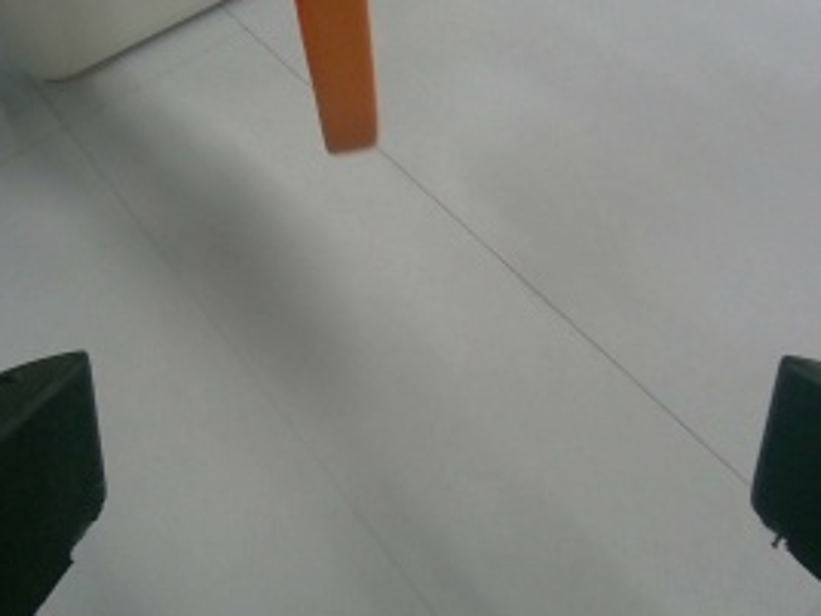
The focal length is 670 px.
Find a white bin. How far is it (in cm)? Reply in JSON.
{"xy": [68, 19], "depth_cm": 27.3}
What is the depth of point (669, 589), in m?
0.177
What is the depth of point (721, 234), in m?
0.227
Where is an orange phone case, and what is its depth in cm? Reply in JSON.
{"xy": [326, 22], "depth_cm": 12.0}
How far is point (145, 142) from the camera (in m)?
0.275
